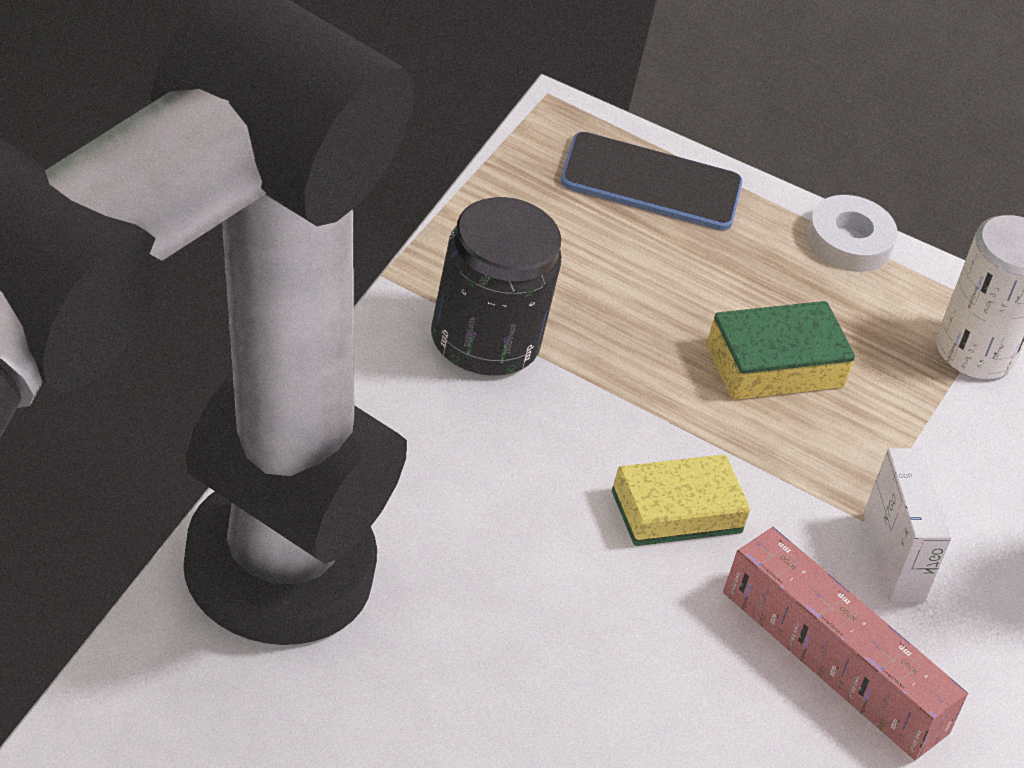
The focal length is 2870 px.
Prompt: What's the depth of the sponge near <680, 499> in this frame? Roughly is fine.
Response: 2.1 meters.

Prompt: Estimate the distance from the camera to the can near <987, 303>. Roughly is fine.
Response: 2.2 meters.

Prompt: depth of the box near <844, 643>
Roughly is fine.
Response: 2.0 meters.

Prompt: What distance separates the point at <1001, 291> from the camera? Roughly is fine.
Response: 2.2 meters.

